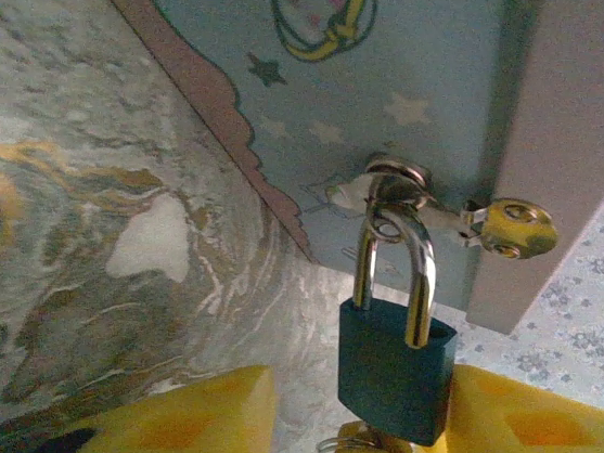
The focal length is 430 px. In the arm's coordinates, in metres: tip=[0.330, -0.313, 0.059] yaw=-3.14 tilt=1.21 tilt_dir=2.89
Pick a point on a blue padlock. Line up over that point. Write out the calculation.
Blue padlock: pixel (395, 370)
Going straight down, the gripper lands at: (357, 389)
Offset right in the image ≈ 0.002 m
Offset up in the image ≈ 0.009 m
Image right, in the arm's axes = (cos(yaw), sin(yaw)) = (cos(-3.14), sin(-3.14)) = (-1.000, -0.002)
Image up, in the arm's axes = (-sin(yaw), cos(yaw)) = (0.002, -1.000)
Move = offset right × image right + offset up × image up = 0.002 × (-1.000, -0.002) + 0.009 × (0.002, -1.000) = (-0.002, -0.009) m
Target = tip + move = (0.330, -0.313) + (-0.002, -0.009) = (0.328, -0.322) m
Length of the move = √((-0.002)² + (-0.009)²) = 0.009 m
Lined up already (within 0.02 m)? 0.009 < 0.02, so yes
